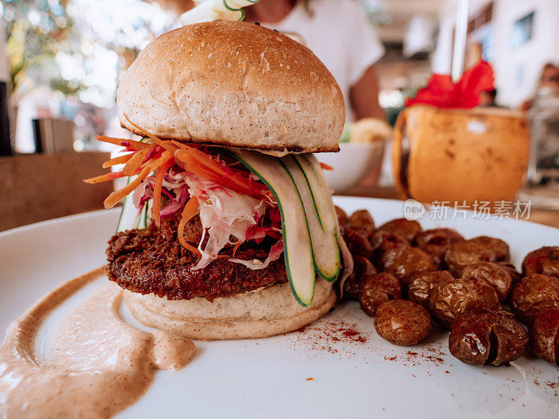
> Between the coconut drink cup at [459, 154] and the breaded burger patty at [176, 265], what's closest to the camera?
Should be the breaded burger patty.
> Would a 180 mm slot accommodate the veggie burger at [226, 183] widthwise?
yes
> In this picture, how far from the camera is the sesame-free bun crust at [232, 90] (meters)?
Around 0.217 m.
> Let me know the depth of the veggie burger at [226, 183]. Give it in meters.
I'd estimate 0.239 m.
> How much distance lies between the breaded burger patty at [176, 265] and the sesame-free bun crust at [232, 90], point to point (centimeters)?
My estimate is 8.6 cm.
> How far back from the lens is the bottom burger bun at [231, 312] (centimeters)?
I'd estimate 24.0 cm.
